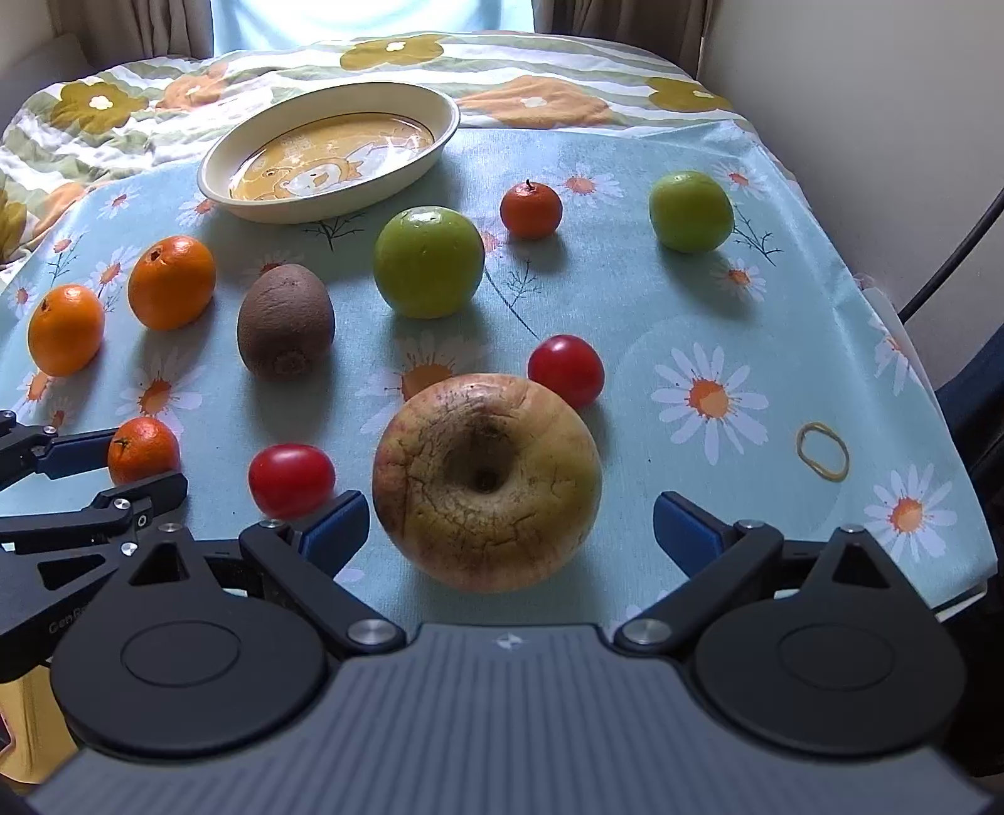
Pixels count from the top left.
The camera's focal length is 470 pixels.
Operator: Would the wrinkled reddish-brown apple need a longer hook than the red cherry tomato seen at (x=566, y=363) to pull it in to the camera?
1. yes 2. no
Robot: 2.
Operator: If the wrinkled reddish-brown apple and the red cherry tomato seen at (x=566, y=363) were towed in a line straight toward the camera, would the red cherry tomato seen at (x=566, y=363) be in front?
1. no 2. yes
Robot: 1.
